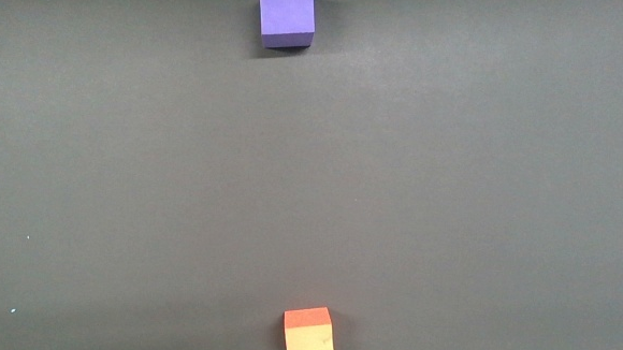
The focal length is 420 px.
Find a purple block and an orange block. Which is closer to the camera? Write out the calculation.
Purple block: at (287, 12), depth ≈ 47.8 cm
Orange block: at (306, 326), depth ≈ 53.0 cm
Depths: 47.8 < 53.0
Closer to the camera: purple block
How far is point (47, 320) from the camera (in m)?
0.594
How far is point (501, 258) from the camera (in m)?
0.577
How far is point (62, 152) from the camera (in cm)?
55.6
